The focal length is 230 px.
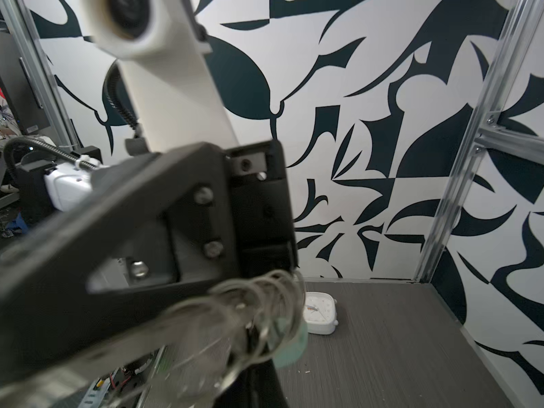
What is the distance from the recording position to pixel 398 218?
0.701 meters

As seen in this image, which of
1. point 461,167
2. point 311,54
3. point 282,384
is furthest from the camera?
point 461,167

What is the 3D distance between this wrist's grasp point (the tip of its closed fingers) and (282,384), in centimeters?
48.8

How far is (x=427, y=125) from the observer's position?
58.4 centimetres

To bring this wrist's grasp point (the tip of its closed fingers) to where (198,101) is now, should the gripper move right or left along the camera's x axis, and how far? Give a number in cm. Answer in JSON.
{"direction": "left", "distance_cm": 2.6}

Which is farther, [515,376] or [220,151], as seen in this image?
[515,376]

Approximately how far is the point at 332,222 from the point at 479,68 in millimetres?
450

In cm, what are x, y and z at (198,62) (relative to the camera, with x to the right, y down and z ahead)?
(-3.3, -5.9, 10.0)

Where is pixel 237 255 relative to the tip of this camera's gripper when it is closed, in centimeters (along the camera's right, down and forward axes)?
(-0.5, -3.0, 0.6)

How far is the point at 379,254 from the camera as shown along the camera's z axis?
755 mm

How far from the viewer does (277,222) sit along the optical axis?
107 mm

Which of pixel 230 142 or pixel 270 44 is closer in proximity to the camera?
pixel 230 142

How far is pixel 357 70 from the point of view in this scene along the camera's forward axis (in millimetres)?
526

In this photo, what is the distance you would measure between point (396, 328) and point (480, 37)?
617 mm

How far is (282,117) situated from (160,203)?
1.789 ft

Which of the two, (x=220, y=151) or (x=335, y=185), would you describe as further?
(x=335, y=185)

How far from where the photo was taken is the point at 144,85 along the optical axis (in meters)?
0.101

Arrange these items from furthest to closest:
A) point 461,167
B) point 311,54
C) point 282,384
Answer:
point 461,167 > point 311,54 > point 282,384

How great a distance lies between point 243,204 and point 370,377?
0.561 metres

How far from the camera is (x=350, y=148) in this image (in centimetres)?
61.0

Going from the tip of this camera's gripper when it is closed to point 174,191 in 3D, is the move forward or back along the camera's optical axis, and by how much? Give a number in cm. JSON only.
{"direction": "back", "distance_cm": 2.1}

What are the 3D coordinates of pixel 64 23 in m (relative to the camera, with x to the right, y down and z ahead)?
(-0.472, -0.386, 0.476)

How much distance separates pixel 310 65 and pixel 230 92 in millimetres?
191

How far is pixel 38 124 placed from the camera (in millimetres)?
541

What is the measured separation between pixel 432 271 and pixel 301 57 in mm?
687

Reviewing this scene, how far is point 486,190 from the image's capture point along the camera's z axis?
577mm

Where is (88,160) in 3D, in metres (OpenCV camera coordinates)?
(-0.246, -0.054, 0.281)
